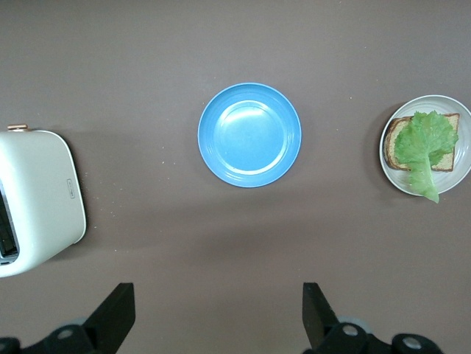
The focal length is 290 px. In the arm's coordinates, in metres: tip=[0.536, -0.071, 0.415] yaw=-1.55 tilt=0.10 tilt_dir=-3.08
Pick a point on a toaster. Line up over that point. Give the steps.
Toaster: at (41, 203)
Where the gripper would land: (231, 173)
Offset right in the image ≈ -0.302 m
Offset up in the image ≈ -0.021 m
Image right, in the arm's axes = (cos(yaw), sin(yaw)) = (cos(-1.55), sin(-1.55)) = (0.021, -1.000)
Image up, in the arm's axes = (-sin(yaw), cos(yaw)) = (1.000, 0.021)
Move = offset right × image right + offset up × image up = -0.302 × (0.021, -1.000) + (-0.021) × (1.000, 0.021) = (-0.027, 0.302) m
Target = tip + move = (0.536, -0.071) + (-0.027, 0.302) = (0.509, 0.231) m
Distance to move = √((-0.027)² + 0.302²) = 0.303 m
Lined up to begin with (within 0.02 m)? 0.303 ≥ 0.02, so no
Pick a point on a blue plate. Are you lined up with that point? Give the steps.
Blue plate: at (249, 129)
Where the gripper would land: (231, 173)
Offset right in the image ≈ 0.037 m
Offset up in the image ≈ 0.085 m
Image right, in the arm's axes = (cos(yaw), sin(yaw)) = (cos(-1.55), sin(-1.55)) = (0.021, -1.000)
Image up, in the arm's axes = (-sin(yaw), cos(yaw)) = (1.000, 0.021)
Move = offset right × image right + offset up × image up = 0.037 × (0.021, -1.000) + 0.085 × (1.000, 0.021) = (0.086, -0.035) m
Target = tip + move = (0.536, -0.071) + (0.086, -0.035) = (0.622, -0.106) m
Distance to move = √(0.086² + (-0.035)²) = 0.093 m
Lined up (within 0.02 m)? 0.093 ≥ 0.02, so no
